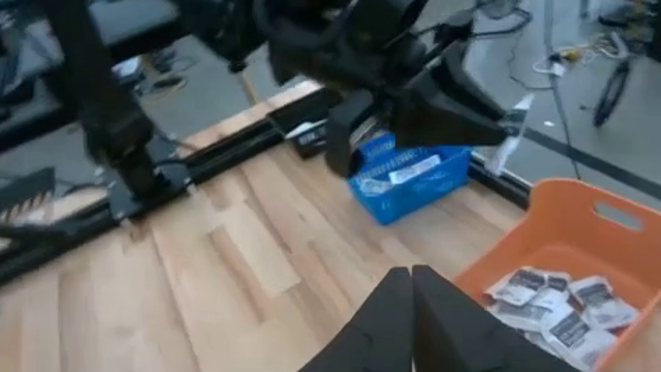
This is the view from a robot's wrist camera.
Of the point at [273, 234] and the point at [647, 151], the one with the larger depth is the point at [647, 151].
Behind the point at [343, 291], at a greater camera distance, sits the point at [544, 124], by 155 cm.
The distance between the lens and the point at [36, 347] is 55 cm.
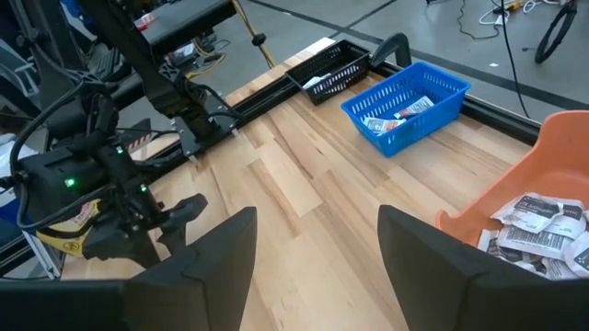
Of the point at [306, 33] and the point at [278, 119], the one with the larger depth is the point at [306, 33].
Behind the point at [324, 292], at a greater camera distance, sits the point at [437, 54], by 171 cm.
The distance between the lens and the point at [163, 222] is 39 cm.
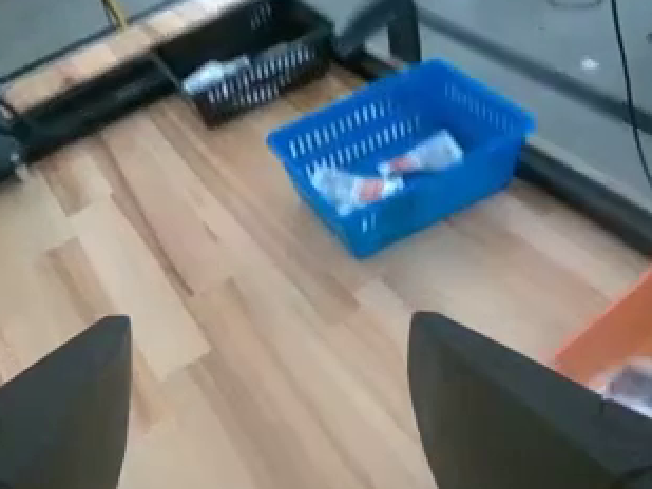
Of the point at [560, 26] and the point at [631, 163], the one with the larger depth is the point at [560, 26].
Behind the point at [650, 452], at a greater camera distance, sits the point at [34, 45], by 262 cm.
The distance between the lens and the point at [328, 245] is 50 cm.
